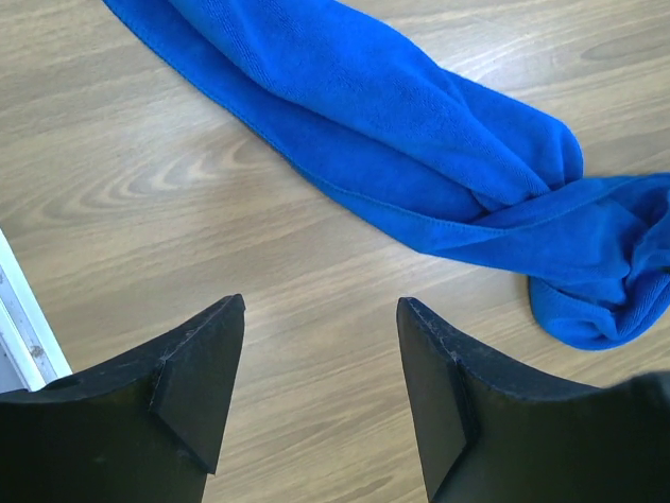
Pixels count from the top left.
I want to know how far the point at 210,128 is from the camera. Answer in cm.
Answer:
25.8 centimetres
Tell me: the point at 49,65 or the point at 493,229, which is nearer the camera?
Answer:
the point at 49,65
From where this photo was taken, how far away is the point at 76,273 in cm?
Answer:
25.8 centimetres
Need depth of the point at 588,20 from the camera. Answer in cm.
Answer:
30.1 centimetres
